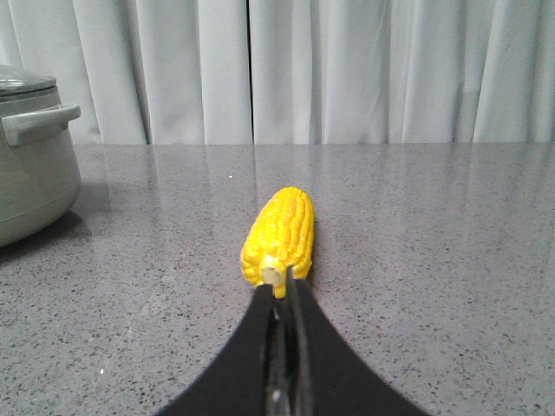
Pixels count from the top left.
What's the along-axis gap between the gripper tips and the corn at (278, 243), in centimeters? Around 16.6 centimeters to go.
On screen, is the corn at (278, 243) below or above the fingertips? In the image, the corn at (278, 243) is above the fingertips.
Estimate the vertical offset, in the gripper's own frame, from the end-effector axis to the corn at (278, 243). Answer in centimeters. It's 6.1 centimeters down in the gripper's frame.
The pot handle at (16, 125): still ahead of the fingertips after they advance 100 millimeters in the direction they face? Yes
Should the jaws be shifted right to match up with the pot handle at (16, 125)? No
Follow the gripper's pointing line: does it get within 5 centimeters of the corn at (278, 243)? No
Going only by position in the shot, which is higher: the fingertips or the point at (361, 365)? In the shot, the fingertips appear higher than the point at (361, 365).
